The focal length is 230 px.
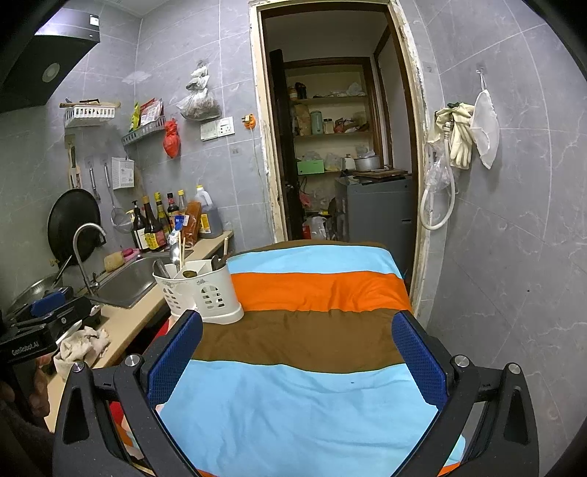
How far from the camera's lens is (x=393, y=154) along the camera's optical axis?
1754mm

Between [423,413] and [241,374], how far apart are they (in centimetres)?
27.9

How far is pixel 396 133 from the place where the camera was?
61.49 inches

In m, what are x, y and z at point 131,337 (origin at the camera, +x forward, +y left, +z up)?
(0.408, 0.395, -0.217)

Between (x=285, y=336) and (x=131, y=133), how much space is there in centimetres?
118.2

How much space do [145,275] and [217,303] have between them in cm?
71.0

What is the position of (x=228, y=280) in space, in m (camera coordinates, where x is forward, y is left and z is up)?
(0.434, 0.134, -0.064)

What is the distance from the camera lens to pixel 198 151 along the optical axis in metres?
0.946

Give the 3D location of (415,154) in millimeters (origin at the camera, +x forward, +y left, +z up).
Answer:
(910, -581, 448)

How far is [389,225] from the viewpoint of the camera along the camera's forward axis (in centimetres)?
135.6

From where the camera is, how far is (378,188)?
1.272m

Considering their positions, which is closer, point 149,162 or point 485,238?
point 485,238

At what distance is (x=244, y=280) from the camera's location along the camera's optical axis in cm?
58.9

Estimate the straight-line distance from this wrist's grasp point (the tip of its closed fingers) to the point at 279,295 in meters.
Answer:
0.405

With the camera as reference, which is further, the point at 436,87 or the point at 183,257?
the point at 436,87

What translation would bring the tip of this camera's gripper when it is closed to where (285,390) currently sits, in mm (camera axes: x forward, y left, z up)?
(148, 15, -169)

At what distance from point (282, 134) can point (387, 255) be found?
140.4 cm

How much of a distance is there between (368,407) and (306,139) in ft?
7.469

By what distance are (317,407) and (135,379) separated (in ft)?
0.888

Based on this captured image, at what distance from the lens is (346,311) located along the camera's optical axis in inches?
17.51

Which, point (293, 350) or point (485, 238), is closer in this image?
point (293, 350)

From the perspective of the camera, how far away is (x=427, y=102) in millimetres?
726

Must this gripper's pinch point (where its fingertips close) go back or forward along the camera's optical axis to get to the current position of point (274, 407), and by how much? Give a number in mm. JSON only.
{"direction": "forward", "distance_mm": 123}

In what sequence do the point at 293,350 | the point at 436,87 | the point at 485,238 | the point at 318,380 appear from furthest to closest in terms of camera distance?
the point at 436,87, the point at 485,238, the point at 293,350, the point at 318,380

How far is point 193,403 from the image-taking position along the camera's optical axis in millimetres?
253

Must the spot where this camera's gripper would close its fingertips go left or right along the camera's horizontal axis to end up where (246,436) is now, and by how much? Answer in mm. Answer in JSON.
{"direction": "left", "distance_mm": 63}

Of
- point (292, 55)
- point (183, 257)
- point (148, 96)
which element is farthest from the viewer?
point (292, 55)
